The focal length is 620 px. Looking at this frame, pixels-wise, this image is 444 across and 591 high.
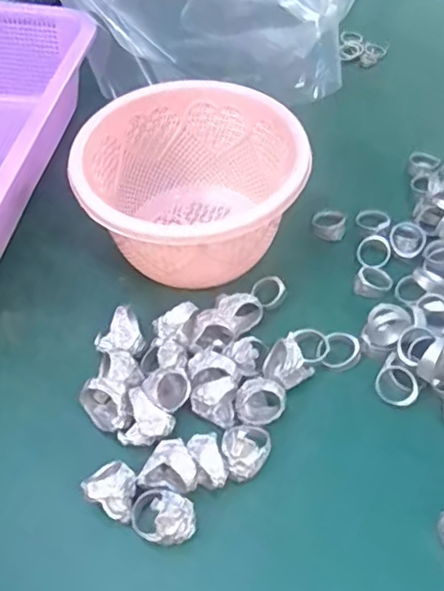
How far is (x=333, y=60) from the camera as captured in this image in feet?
1.724

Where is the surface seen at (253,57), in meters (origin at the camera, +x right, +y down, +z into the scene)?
(0.030, -0.227, 0.586)

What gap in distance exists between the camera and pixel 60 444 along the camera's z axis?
36.4 centimetres

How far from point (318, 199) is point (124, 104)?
0.164 meters

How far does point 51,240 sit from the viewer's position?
469 mm

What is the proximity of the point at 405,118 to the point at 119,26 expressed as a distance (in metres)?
0.265

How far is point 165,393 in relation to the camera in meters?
0.376

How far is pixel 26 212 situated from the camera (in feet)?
1.592

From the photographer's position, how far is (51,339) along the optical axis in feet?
1.346

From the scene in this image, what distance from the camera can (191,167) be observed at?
0.472 metres

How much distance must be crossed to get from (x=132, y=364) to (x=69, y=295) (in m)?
0.081

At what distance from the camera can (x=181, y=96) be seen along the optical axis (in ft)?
1.475

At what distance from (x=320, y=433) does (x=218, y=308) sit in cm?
10.0

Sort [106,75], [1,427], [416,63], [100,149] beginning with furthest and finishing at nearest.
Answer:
[416,63] → [106,75] → [100,149] → [1,427]

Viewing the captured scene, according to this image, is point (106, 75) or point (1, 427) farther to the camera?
point (106, 75)

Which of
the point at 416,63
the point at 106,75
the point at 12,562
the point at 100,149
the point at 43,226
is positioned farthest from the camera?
the point at 416,63

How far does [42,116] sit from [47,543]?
10.88 inches

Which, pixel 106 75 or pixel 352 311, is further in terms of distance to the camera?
pixel 106 75

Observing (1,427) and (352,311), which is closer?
(1,427)

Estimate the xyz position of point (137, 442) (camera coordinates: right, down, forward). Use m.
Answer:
(-0.048, 0.083, 0.352)

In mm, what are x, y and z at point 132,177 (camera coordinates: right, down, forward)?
(-68, -89, 468)

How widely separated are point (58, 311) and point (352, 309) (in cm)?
20.1

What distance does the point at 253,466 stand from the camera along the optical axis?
34.1 centimetres
